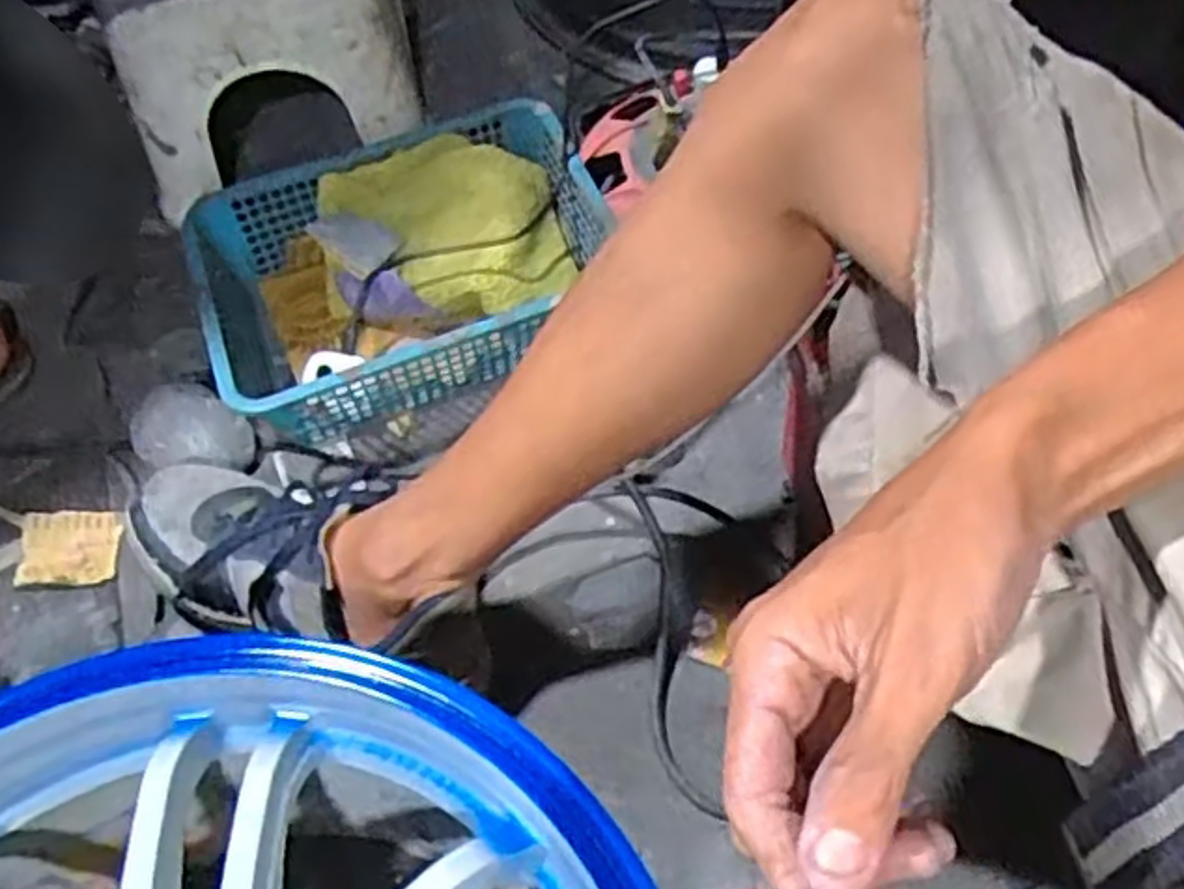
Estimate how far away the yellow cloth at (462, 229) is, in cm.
79.7
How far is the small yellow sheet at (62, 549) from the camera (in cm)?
73.1
